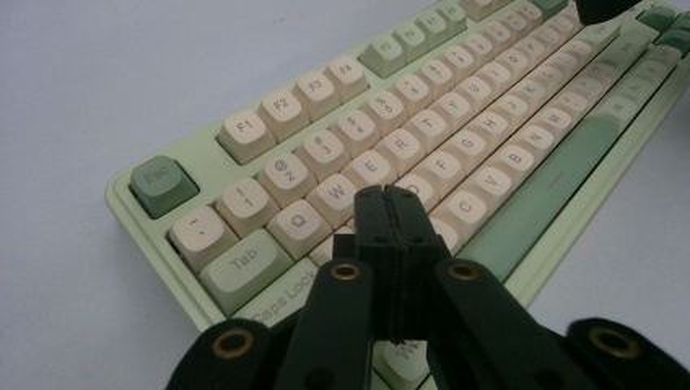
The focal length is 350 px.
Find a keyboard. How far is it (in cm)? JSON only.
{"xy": [492, 109], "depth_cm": 17.0}
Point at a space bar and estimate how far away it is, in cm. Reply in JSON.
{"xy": [497, 247], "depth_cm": 12.9}
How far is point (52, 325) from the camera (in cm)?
13.1
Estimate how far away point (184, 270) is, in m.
0.12
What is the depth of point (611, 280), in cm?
15.4
